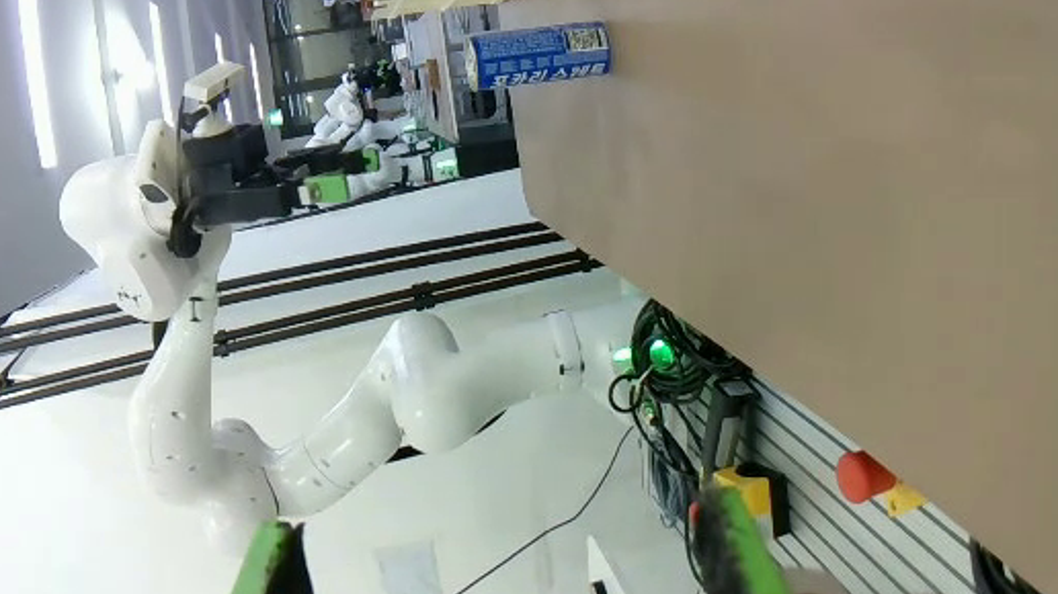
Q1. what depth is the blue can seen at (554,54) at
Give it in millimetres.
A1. 661 millimetres.

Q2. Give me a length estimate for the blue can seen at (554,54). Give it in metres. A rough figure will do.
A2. Around 0.14 metres, longest side.

